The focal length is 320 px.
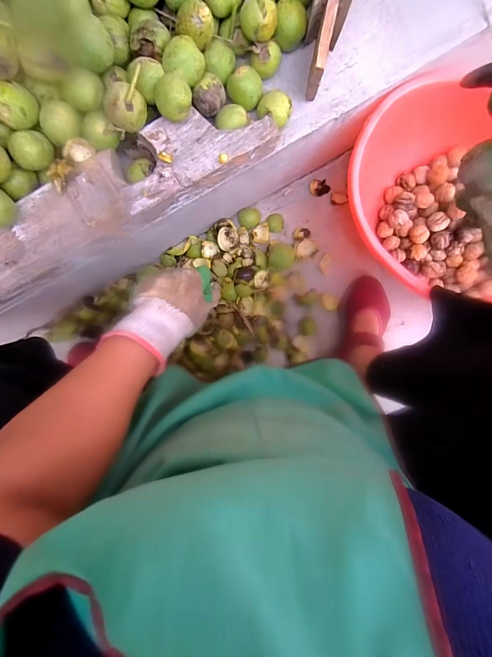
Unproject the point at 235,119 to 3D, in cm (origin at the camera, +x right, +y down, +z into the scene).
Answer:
(-1.4, -26.5, 41.1)

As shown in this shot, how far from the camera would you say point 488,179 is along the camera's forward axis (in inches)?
7.41

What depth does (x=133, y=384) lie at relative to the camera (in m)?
0.31

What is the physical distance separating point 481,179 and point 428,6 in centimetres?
44.9

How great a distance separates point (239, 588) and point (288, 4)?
0.56 m

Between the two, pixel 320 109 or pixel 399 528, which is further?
pixel 320 109

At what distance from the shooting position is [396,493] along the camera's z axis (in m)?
0.16

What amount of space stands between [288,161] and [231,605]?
22.31 inches

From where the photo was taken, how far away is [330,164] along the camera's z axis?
0.63 metres

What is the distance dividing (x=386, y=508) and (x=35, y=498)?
21.8cm

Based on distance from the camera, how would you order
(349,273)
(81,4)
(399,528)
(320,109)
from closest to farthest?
(399,528)
(81,4)
(320,109)
(349,273)

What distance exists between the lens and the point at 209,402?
0.41 m

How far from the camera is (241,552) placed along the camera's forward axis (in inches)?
5.49

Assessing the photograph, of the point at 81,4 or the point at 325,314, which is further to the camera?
the point at 325,314

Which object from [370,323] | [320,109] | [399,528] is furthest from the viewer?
[370,323]

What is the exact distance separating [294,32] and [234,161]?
176 millimetres

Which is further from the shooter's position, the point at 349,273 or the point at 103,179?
the point at 349,273

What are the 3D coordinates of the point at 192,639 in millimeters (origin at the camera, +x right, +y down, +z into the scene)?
(-19, 109, 114)

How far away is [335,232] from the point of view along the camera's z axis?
0.65 metres

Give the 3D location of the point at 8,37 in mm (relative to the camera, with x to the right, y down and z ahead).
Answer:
(-243, -298, 332)

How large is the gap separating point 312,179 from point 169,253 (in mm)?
312

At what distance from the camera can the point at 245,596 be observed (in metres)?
0.12

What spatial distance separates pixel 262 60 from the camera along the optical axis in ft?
1.32
